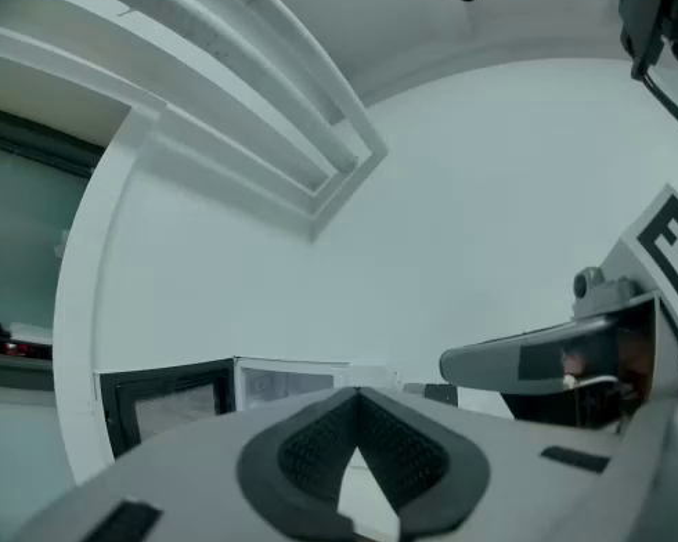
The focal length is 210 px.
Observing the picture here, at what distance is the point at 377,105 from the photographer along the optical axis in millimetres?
1294

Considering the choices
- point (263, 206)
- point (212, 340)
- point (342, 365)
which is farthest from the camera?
point (263, 206)

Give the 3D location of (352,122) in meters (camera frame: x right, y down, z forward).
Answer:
(0.055, -0.745, 0.934)

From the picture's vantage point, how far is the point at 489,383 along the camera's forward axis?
91mm

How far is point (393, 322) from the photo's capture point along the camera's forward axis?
0.916m

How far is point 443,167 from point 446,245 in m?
0.428

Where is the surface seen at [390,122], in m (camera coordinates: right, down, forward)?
(0.320, -0.974, 1.191)

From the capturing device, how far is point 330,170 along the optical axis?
1.327 meters

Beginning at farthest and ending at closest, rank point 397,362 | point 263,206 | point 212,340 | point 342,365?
point 263,206 → point 397,362 → point 212,340 → point 342,365

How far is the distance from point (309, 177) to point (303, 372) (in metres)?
1.235

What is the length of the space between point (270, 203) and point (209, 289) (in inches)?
21.99

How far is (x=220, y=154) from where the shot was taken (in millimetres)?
841

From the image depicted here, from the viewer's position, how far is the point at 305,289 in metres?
1.174

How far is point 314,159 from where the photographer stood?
121.4cm

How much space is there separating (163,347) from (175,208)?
47.9 cm

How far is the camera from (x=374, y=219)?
1.091 meters

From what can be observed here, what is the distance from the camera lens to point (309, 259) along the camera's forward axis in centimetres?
126.0

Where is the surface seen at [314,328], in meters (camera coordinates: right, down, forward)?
(-0.138, 0.320, 1.138)

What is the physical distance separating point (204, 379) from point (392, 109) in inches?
67.08

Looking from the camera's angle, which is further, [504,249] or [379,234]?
[379,234]

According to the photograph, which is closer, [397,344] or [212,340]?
[212,340]

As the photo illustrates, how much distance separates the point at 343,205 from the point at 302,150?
1.319 ft
